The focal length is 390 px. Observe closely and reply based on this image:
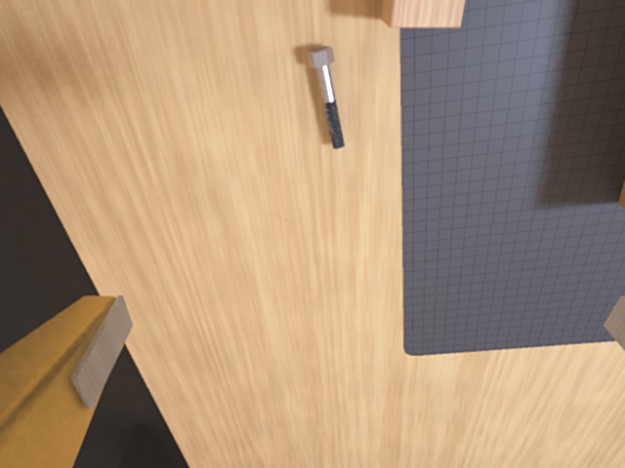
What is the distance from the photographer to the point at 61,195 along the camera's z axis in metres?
0.28

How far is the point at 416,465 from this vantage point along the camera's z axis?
48.6 cm

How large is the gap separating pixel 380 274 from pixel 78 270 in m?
1.49

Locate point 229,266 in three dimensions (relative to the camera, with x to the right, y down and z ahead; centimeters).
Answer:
(-6.5, 2.6, 31.0)

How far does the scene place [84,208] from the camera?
0.924ft

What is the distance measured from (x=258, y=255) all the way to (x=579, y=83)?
235mm

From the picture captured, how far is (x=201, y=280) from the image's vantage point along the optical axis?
319 mm

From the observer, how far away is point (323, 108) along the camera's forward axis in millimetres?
238

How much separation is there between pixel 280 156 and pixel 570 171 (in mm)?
191

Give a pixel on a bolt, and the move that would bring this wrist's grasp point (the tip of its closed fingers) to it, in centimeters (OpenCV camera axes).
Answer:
[327,91], offset (-0.4, -9.7, 14.1)

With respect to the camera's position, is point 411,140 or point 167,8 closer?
point 167,8

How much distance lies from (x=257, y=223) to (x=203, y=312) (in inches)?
4.20

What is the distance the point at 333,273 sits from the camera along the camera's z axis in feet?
1.02

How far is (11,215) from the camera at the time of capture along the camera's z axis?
1.34m

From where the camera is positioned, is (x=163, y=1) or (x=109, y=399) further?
(x=109, y=399)

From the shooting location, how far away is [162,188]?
0.27 meters

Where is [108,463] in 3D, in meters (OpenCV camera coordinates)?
(-1.201, 1.356, 2.324)

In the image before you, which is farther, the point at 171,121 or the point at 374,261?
the point at 374,261
